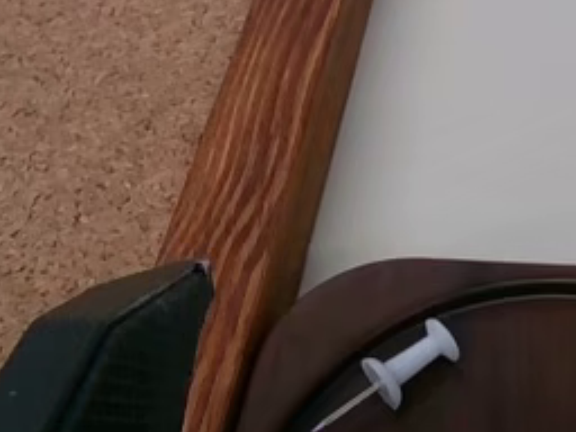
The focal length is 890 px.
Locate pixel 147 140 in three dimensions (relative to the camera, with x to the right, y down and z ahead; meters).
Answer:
(-0.024, -0.013, 0.161)

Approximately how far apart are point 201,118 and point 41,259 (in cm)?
3.6

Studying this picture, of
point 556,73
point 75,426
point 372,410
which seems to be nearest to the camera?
point 75,426

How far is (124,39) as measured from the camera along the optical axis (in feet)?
0.583

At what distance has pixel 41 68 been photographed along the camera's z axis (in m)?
0.177

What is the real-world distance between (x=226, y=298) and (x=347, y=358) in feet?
0.067

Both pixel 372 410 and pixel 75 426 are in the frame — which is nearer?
pixel 75 426

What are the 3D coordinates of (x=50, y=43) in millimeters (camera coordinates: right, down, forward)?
(-46, -34, 181)

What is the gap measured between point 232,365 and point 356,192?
4.7 centimetres

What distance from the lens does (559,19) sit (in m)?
0.180

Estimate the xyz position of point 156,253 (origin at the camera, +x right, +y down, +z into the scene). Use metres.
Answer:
(-0.020, 0.006, 0.146)

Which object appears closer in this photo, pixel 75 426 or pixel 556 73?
pixel 75 426

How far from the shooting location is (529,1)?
0.184 meters

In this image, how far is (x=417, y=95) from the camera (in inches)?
6.88

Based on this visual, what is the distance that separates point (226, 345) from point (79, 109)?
0.060 meters

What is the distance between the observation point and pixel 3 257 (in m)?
0.151

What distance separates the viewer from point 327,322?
0.447 feet

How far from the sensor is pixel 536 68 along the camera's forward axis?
0.567 feet

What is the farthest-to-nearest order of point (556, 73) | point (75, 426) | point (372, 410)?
point (556, 73) > point (372, 410) > point (75, 426)

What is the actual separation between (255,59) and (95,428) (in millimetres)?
104

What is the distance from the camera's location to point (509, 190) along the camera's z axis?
0.517 feet

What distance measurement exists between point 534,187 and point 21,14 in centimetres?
10.9
